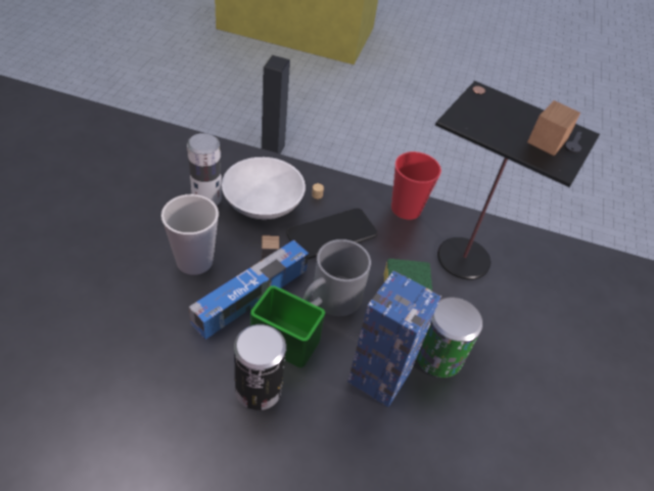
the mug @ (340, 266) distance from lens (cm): 99
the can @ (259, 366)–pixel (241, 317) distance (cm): 20
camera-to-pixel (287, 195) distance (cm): 111
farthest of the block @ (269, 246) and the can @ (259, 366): block
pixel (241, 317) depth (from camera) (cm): 94
